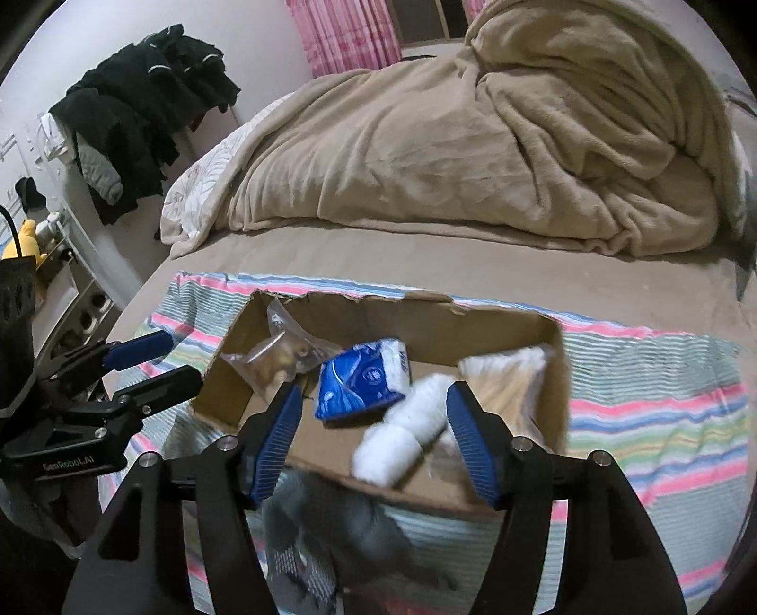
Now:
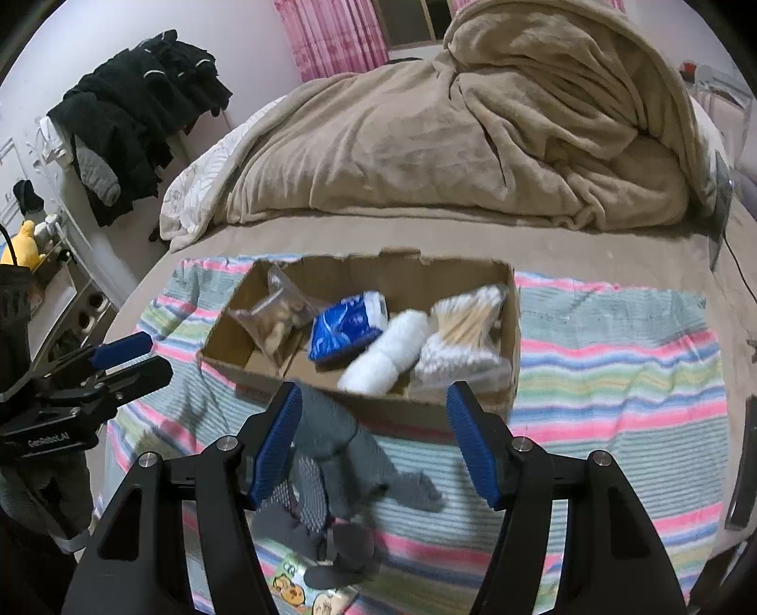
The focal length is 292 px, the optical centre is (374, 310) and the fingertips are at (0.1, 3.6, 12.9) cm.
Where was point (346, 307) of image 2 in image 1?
[359, 355]
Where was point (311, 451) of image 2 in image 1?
[318, 529]
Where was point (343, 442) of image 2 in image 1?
[357, 535]
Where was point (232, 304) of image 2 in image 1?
[226, 347]
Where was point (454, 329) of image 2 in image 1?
[490, 398]
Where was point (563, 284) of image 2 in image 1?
[603, 329]
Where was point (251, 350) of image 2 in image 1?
[249, 397]
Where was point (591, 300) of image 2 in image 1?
[630, 347]
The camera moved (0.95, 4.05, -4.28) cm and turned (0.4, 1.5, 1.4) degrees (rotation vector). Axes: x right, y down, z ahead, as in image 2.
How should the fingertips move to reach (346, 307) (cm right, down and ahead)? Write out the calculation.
In image 1: (359, 355)
Lens distortion: small
Corrected for the turn = (359, 355) rotated by (-0.4, -1.5, -1.4) degrees = (352, 358)
Shift in y = 358 − 307 = 51 px
Pixels from centre = 358 − 310 = 48 px
Depth = (focal length × move down − pixels from centre × move ahead) ÷ shift = (292 × 4.05 − 48 × (-4.28)) ÷ 51 = (1182.6 − (-205.44)) ÷ 51 = 1388.04 ÷ 51 = 27.2 cm
Right of the camera = (x − centre x) × depth ÷ focal length = (346 − 374) × 27.2 ÷ 292 = -2.6 cm
Down from the camera = (y − centre y) × depth ÷ focal length = (307 − 310) × 27.2 ÷ 292 = -0.3 cm
From the fingertips = (right, down, depth) − fingertips = (-2.6, -0.3, 27.2) − (0.1, 3.6, 12.9) = (-2.7, -3.9, 14.3) cm
Is that point where the fingertips would close? no
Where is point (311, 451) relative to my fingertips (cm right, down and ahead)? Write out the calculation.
In image 1: (318, 529)
Lens distortion: too large to triangulate
Depth ≈ 16.3 cm
Right of the camera ≈ -3.9 cm
Down from the camera ≈ 8.8 cm
From the fingertips = (right, down, depth) − fingertips = (-3.9, 8.8, 16.3) − (0.1, 3.6, 12.9) = (-4.0, 5.2, 3.4) cm
Is that point where the fingertips would close? no
